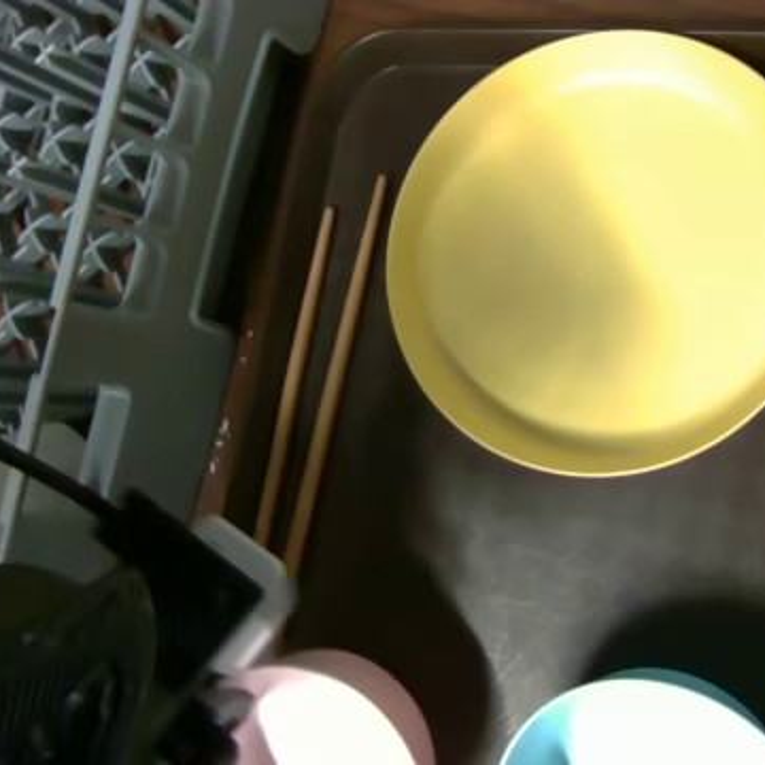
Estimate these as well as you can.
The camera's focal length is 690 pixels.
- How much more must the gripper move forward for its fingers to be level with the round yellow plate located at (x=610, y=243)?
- 225mm
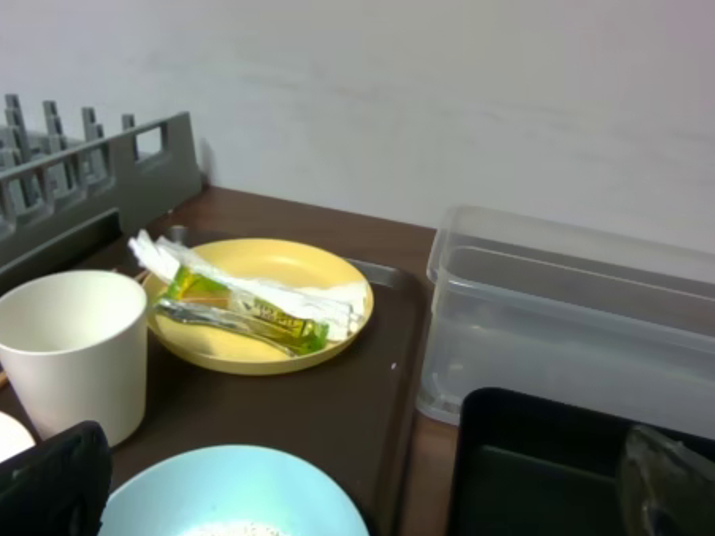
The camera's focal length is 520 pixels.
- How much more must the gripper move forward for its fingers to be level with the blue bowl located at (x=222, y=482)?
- 112mm
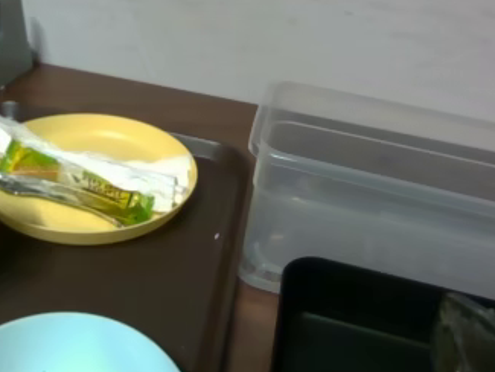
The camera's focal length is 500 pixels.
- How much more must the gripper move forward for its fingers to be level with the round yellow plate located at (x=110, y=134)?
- 384mm
